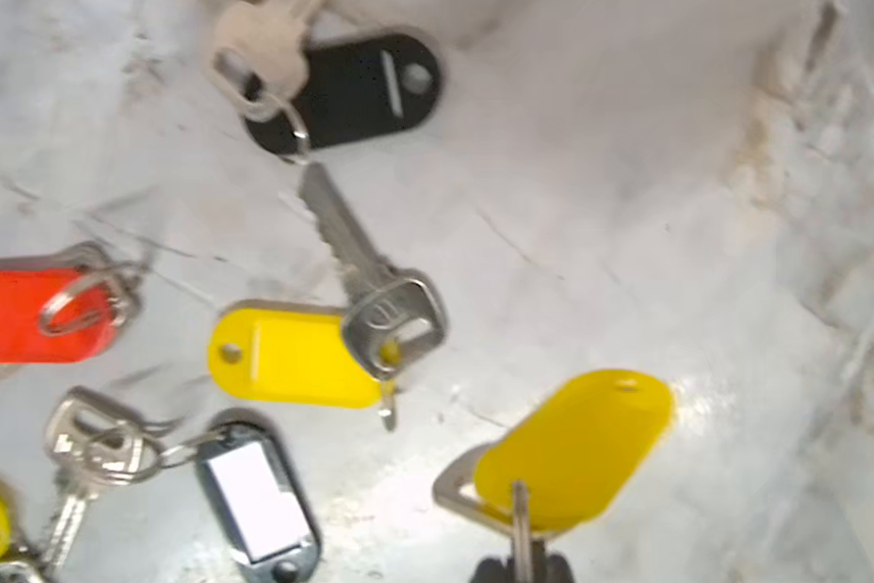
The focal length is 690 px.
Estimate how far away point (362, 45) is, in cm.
16.2
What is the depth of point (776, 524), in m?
0.187
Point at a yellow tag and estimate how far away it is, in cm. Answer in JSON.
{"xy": [277, 356], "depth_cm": 17.5}
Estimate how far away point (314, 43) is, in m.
0.164
